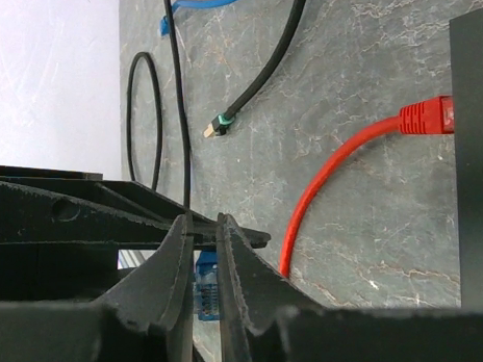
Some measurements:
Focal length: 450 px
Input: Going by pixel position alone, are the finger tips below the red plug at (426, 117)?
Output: Yes.
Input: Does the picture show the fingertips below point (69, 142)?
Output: Yes.
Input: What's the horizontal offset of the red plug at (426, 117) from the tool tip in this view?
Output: It's 8 cm to the right.
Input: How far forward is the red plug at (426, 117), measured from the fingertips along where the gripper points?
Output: Around 4 cm to go.
